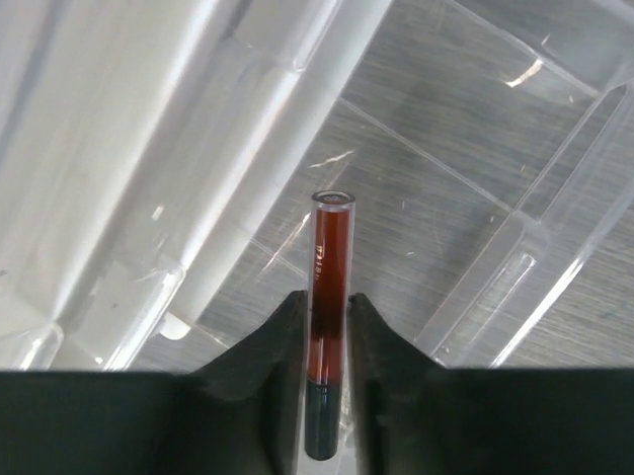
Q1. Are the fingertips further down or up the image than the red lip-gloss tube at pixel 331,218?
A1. down

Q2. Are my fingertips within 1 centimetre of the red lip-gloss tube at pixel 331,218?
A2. nope

